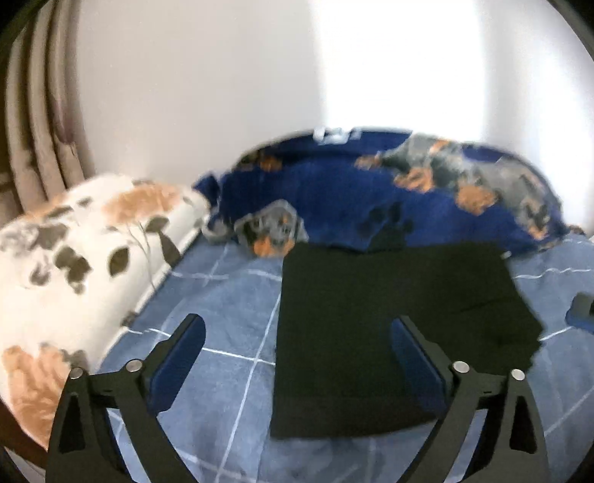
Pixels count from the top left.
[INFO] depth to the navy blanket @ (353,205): 31.4cm
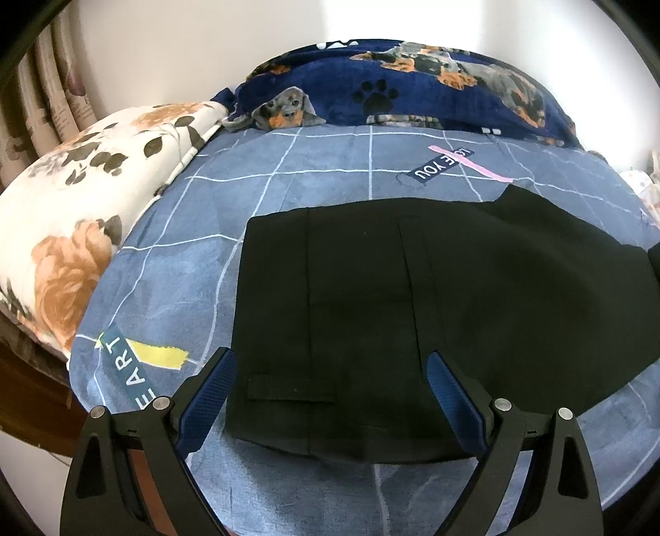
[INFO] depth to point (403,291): 15.1cm
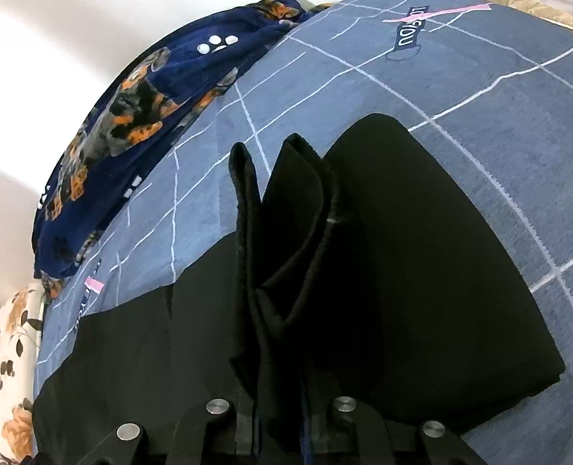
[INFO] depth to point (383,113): 20.0cm
